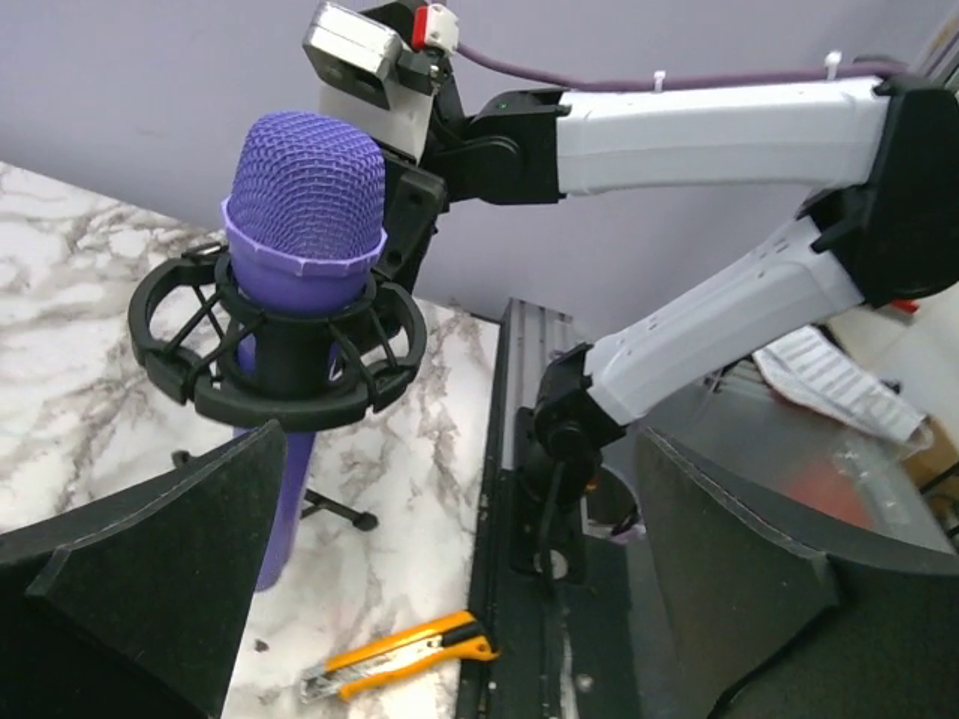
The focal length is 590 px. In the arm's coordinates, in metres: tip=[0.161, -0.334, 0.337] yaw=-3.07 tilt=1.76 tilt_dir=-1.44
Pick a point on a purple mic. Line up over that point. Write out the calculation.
Purple mic: pixel (304, 202)
Going straight down, the gripper lands: below the image
Gap right in the image ≈ -0.053 m
Gap up in the image ≈ 0.054 m
Image right, in the arm's axes = (cos(yaw), sin(yaw)) = (cos(-3.07), sin(-3.07)) = (-0.997, -0.072)
Image up, in the arm's axes = (-sin(yaw), cos(yaw)) = (0.072, -0.997)
Move = gap right × image right + gap up × image up = -0.053 × (-0.997, -0.072) + 0.054 × (0.072, -0.997) = (0.057, -0.050) m
Target = tip + move = (0.161, -0.334) + (0.057, -0.050) = (0.218, -0.384) m
Length of the move = √(0.057² + (-0.050)²) = 0.076 m
Lined up to begin with (within 0.02 m)? 0.076 ≥ 0.02, so no
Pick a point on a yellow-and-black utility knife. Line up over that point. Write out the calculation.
Yellow-and-black utility knife: pixel (394, 658)
Going straight down, the gripper lands: below the image
Gap right in the image ≈ 0.031 m
Gap up in the image ≈ 0.086 m
Image right, in the arm's axes = (cos(yaw), sin(yaw)) = (cos(-3.07), sin(-3.07)) = (-0.997, -0.072)
Image up, in the arm's axes = (-sin(yaw), cos(yaw)) = (0.072, -0.997)
Move = gap right × image right + gap up × image up = 0.031 × (-0.997, -0.072) + 0.086 × (0.072, -0.997) = (-0.025, -0.088) m
Target = tip + move = (0.161, -0.334) + (-0.025, -0.088) = (0.136, -0.422) m
Length of the move = √((-0.025)² + (-0.088)²) = 0.091 m
Lined up to begin with (within 0.02 m)? 0.091 ≥ 0.02, so no
